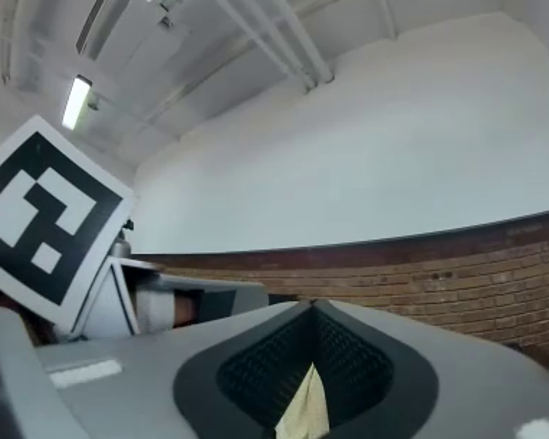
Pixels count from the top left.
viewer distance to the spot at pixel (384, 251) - 3.8 ft
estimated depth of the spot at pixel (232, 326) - 0.3 ft
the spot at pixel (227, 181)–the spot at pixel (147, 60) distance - 4.2 ft
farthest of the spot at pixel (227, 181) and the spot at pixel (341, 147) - the spot at pixel (227, 181)
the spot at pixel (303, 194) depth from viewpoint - 4.8 ft
